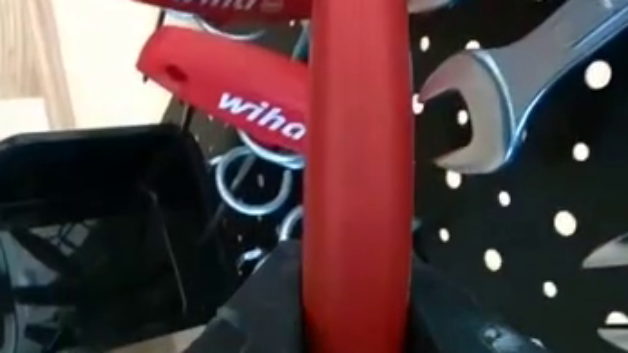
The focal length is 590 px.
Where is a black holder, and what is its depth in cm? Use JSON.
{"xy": [82, 250], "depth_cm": 29.6}
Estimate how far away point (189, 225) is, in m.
0.299
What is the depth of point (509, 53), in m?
0.125
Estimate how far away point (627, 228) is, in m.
0.125
